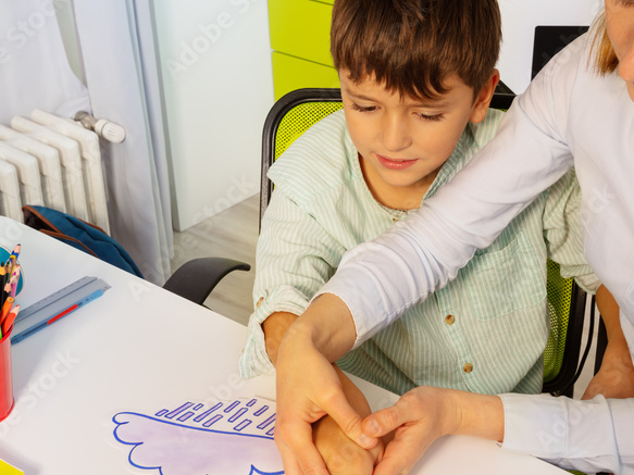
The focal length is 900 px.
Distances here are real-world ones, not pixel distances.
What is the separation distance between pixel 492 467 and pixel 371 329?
23 cm

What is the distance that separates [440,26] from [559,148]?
20 cm

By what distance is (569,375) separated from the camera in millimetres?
1356

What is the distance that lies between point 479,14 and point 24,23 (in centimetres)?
126

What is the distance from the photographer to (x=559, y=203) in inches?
47.2

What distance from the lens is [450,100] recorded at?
111 cm

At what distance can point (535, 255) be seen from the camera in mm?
1222

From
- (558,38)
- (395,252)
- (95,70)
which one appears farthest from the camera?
(95,70)

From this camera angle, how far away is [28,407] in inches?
38.1

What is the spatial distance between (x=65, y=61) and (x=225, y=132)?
0.73m

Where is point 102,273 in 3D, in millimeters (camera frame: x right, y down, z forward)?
(-292, 49, 1215)

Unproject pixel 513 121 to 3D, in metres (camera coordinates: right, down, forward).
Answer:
(0.24, -0.14, 1.10)

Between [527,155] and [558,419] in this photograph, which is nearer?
[558,419]

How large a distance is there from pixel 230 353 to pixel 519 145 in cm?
43

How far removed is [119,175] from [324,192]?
1.26 meters

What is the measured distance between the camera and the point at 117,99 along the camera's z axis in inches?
85.7

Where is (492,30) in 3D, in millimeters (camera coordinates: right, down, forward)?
(219, -259, 1129)

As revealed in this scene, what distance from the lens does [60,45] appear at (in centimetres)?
209

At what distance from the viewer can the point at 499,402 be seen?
918 mm

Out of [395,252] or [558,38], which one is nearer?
[395,252]

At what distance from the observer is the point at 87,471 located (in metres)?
0.88

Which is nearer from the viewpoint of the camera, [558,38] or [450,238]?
[450,238]

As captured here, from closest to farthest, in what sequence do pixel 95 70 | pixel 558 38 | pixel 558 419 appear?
pixel 558 419
pixel 558 38
pixel 95 70
